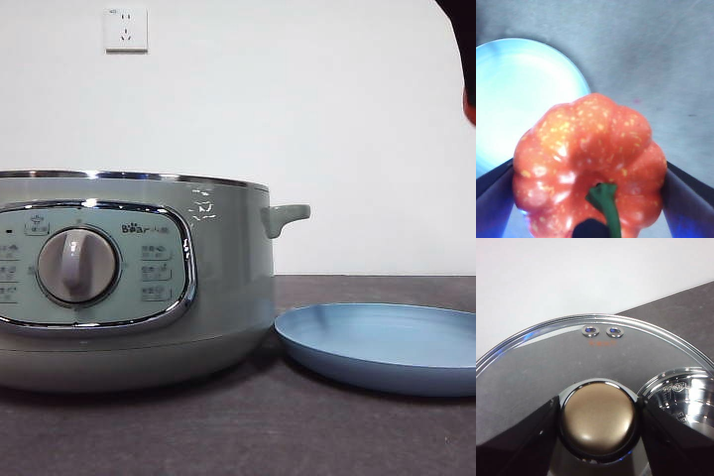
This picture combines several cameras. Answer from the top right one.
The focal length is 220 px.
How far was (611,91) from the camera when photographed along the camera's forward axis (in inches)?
13.20

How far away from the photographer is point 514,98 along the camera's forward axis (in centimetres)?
31.3

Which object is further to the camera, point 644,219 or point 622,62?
point 622,62

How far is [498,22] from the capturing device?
313mm

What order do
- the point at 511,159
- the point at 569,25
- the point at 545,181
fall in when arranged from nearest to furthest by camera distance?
the point at 545,181 < the point at 511,159 < the point at 569,25

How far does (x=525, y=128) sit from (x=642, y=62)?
200 mm

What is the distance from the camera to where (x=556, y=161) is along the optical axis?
0.102 m

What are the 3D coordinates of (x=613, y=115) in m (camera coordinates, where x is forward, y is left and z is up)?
(0.109, -0.009, 0.002)

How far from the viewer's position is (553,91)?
320 millimetres

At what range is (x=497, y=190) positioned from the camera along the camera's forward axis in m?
0.101

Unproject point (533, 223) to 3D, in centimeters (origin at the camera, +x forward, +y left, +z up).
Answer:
(10.5, 2.9, -4.9)

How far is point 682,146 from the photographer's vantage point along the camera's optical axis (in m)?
0.352

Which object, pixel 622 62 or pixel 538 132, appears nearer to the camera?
pixel 538 132

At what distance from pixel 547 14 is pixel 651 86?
18.7 cm

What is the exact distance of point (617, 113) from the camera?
111 millimetres

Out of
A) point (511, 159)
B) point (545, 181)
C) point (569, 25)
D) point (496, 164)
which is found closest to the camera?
point (545, 181)

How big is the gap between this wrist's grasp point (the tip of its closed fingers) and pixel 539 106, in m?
0.204

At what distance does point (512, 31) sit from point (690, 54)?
270 mm

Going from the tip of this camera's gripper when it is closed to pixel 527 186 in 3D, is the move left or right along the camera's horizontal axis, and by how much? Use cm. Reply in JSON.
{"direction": "left", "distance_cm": 2.6}

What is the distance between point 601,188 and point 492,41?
268 millimetres

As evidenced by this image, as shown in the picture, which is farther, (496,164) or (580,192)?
(496,164)

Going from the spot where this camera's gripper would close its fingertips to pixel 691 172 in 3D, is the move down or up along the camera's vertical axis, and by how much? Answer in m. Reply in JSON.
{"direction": "down", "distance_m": 0.058}

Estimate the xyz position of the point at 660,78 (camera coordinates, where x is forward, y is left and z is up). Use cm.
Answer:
(34.7, -10.0, 6.1)

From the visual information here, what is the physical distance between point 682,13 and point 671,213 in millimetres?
336

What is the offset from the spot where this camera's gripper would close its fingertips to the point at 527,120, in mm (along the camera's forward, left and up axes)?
(182, 92, 23)

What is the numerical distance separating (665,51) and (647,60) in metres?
0.032

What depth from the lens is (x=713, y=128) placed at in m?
0.360
